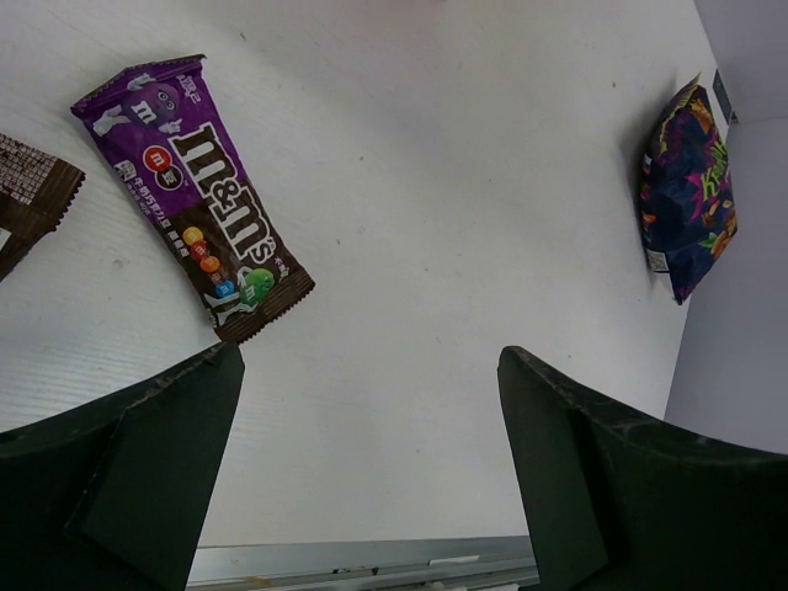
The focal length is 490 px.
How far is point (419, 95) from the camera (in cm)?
33.0
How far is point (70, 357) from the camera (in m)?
0.213
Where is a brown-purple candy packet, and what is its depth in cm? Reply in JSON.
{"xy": [197, 191], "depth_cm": 22.4}
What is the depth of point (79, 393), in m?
0.217
